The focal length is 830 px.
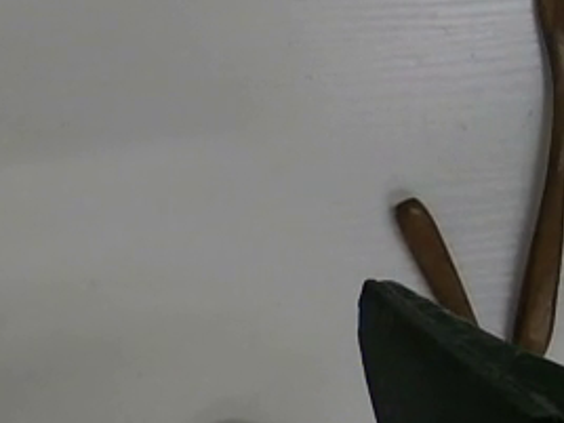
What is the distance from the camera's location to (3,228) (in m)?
0.30

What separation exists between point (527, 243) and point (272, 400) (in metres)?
0.10

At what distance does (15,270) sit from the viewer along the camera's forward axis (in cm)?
30.3

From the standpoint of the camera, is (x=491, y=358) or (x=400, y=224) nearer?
(x=491, y=358)

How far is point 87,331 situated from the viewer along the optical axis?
30.4 centimetres

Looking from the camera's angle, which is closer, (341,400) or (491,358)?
(491,358)

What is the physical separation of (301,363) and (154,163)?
90 millimetres

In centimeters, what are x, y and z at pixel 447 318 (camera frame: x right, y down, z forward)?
(2.3, 1.5, 12.4)

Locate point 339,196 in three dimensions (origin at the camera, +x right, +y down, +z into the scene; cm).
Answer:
(1.9, -0.5, 30.0)

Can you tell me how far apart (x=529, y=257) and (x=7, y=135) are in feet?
0.63

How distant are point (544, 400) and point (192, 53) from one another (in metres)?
0.23

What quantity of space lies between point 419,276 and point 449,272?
10 millimetres

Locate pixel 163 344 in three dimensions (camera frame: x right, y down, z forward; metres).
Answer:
(-0.044, 0.049, 0.304)

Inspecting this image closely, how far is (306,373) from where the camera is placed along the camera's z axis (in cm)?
30.4

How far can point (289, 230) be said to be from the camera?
301mm

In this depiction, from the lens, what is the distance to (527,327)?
0.30 meters

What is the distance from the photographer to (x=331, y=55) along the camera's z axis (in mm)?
297

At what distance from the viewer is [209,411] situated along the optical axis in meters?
0.31

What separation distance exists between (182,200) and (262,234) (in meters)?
0.03

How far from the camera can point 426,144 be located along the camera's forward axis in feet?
0.98

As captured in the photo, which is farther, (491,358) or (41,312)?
(41,312)
